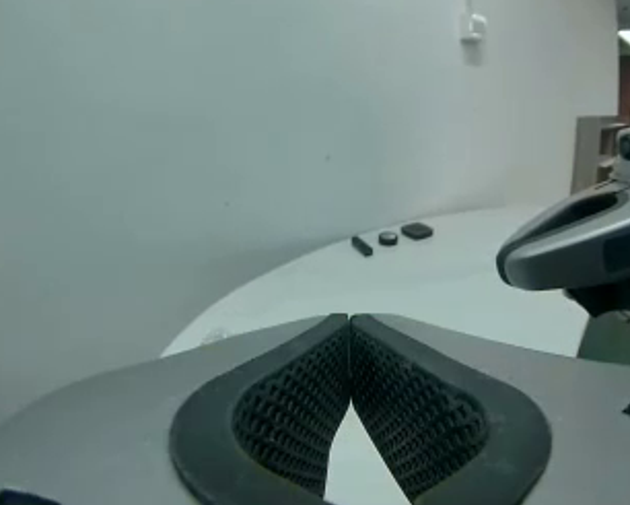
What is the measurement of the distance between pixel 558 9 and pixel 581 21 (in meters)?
0.334

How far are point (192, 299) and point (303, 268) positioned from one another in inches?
10.10

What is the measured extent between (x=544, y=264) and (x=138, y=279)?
2.249ft

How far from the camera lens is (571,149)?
1.265 m

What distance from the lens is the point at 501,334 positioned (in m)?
0.451

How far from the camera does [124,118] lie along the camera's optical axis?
492mm

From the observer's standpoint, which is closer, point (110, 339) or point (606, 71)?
point (110, 339)

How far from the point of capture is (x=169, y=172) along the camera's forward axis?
0.569m

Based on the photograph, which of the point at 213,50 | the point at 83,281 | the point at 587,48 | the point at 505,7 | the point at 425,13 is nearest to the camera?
the point at 213,50

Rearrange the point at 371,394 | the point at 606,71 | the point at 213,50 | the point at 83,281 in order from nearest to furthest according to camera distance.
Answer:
the point at 371,394, the point at 213,50, the point at 83,281, the point at 606,71

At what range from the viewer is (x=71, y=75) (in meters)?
0.419

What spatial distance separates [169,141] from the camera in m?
0.545

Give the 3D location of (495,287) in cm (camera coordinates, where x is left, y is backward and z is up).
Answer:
(-34.1, -55.8, -8.1)

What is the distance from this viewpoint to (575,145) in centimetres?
128.0

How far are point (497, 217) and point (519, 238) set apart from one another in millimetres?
820

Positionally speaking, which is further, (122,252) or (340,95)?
(340,95)

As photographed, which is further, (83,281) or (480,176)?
(480,176)

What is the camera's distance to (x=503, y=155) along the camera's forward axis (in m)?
0.989

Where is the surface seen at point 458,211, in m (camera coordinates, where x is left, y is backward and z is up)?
(-0.474, -0.968, 0.121)

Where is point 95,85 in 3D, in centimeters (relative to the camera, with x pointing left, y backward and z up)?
(40.6, -44.6, 27.4)

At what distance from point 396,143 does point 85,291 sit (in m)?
0.804

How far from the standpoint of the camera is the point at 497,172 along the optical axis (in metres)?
1.000

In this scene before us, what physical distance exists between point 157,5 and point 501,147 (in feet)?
3.704
